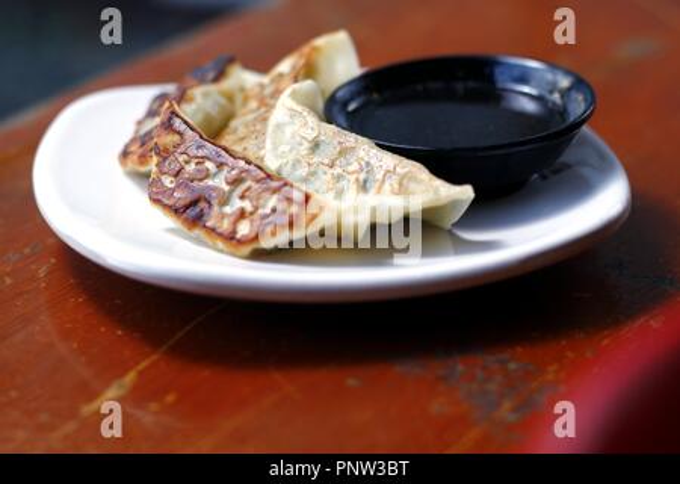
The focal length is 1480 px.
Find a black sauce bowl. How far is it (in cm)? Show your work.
Position in the image: (473, 86)
Edges: (325, 105), (582, 123)
Apparent size = √((582 - 325)² + (123 - 105)²) = 258 px
Actual size ≈ 9.3 cm
Distance = focal length · actual size / apparent size = 1480 · 9.3 / 258 = 53.3 cm
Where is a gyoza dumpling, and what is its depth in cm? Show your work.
Position in the image: (352, 164)
Edges: (269, 123), (460, 215)
Apparent size = √((460 - 269)² + (215 - 123)²) = 212 px
Actual size ≈ 6.9 cm
Distance = focal length · actual size / apparent size = 1480 · 6.9 / 212 = 48.2 cm
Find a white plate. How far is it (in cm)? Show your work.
Position in the image: (310, 273)
Edges: (38, 204), (609, 232)
Apparent size = √((609 - 38)² + (232 - 204)²) = 572 px
Actual size ≈ 18.6 cm
Distance = focal length · actual size / apparent size = 1480 · 18.6 / 572 = 48.1 cm
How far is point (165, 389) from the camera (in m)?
0.435
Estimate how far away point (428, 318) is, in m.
0.458
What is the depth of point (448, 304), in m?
0.463
